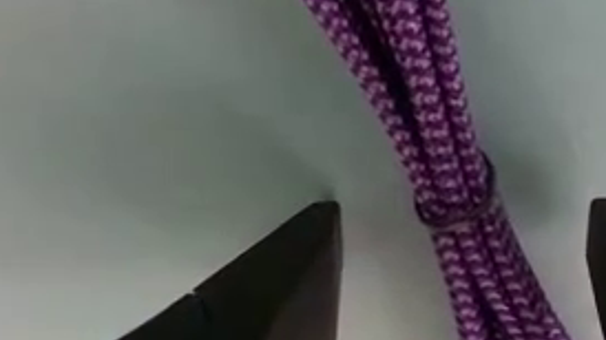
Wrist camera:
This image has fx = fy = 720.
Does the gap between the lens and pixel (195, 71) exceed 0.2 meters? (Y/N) N
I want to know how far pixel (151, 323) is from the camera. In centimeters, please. 7.1 centimeters
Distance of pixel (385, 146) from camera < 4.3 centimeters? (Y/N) N
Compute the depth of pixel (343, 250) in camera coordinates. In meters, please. 0.106 meters
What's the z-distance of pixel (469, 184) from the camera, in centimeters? 9.0 centimeters
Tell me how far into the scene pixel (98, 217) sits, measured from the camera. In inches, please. 4.2 inches
